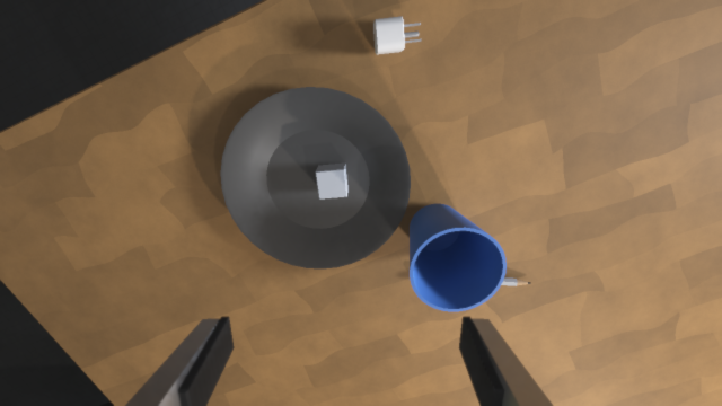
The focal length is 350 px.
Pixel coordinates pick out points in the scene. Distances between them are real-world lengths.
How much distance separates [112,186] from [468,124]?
382mm

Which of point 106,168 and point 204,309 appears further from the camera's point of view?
point 204,309

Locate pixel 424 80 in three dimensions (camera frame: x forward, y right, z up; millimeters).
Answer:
(336, 62, 119)

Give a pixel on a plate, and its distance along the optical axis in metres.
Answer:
[287,182], 0.366 metres

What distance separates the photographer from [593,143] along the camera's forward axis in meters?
0.359

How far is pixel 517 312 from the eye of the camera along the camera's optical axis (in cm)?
43.0

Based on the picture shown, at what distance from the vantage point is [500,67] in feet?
1.092

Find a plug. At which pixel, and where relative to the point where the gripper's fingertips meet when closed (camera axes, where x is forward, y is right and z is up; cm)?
(392, 35), offset (19.1, 3.0, 17.6)

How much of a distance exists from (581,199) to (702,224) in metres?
0.148

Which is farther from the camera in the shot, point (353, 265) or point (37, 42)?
point (37, 42)

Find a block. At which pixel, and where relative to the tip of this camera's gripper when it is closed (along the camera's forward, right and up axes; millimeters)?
[332, 181], offset (240, -24, 57)

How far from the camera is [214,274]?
0.409 meters

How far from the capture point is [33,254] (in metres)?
0.398

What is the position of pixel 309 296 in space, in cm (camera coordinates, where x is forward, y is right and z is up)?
(42.0, -6.2, -11.3)

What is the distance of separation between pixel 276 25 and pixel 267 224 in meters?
0.197

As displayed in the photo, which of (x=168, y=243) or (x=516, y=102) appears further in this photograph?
(x=168, y=243)

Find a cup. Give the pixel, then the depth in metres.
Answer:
(452, 259), 0.374 metres

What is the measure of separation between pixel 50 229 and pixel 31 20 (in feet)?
3.811

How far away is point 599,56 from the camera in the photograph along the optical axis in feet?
1.084

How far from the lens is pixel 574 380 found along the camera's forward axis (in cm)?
46.9

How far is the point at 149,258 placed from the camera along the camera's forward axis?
0.401 metres
